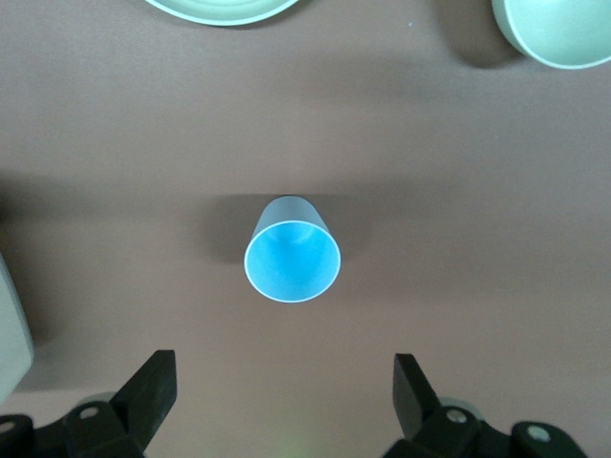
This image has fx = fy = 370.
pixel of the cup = (292, 254)
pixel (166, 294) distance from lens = 397 millimeters
